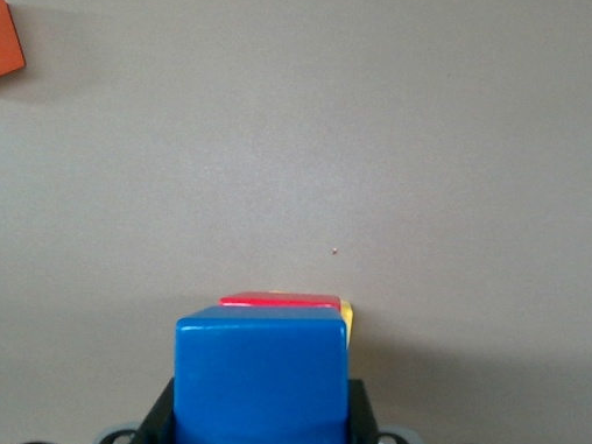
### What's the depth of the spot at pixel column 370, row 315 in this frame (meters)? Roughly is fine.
About 0.27 m

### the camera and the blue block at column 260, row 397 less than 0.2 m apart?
Yes

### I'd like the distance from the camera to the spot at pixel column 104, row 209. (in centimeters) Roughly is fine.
About 29 cm

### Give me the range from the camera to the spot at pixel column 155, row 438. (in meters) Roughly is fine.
About 0.12 m

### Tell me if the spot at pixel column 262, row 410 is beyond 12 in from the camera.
No

